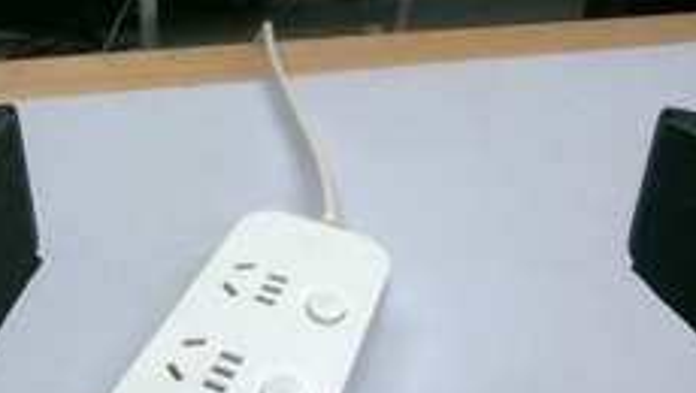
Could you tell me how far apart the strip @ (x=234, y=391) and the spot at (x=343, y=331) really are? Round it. Straight line: 5 cm.
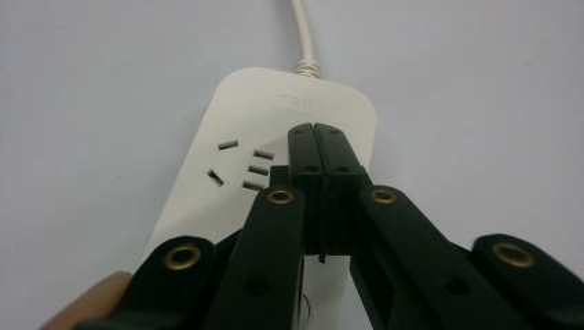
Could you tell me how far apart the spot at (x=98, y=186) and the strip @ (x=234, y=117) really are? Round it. Straight line: 8 cm.
